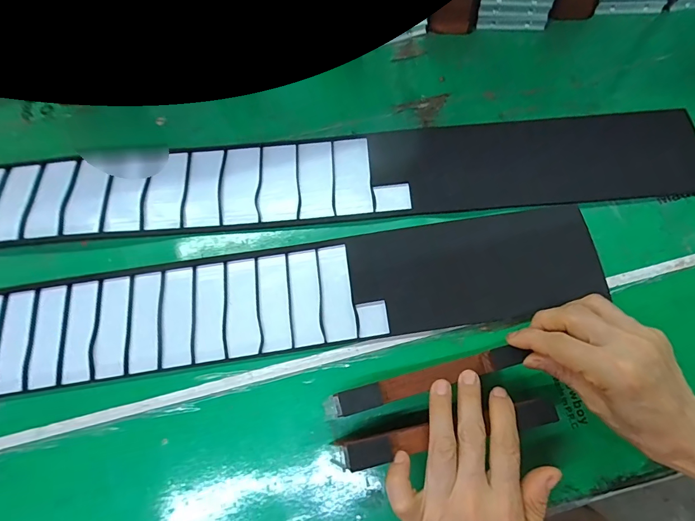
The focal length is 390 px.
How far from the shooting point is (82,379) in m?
0.35

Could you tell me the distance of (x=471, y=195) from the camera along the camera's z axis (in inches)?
14.76

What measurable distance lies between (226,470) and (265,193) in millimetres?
247

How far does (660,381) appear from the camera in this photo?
21.6 centimetres

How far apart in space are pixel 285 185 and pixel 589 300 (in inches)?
11.35

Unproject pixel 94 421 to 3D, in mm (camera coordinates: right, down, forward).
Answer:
(-205, 132, 344)

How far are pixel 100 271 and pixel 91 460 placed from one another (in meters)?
0.16

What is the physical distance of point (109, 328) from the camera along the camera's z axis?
37.0 centimetres

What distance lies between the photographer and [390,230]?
36.7 cm

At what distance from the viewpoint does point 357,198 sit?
1.266ft

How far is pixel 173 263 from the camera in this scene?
0.38m

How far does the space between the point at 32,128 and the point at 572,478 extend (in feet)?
2.08

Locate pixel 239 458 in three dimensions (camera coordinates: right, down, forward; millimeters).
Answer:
(-85, 158, 324)

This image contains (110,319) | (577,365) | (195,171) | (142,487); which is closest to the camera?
(577,365)

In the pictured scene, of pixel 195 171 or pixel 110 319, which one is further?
pixel 195 171

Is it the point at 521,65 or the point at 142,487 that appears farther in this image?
the point at 521,65

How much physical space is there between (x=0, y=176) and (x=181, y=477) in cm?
36.1

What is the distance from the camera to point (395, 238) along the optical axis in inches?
14.29

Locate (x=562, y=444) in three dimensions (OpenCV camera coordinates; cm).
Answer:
(17.1, 14.6, 29.8)

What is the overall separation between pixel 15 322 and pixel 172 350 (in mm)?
151

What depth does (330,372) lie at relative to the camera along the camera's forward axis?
13.34 inches

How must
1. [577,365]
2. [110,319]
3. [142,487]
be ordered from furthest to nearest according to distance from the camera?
[110,319] → [142,487] → [577,365]
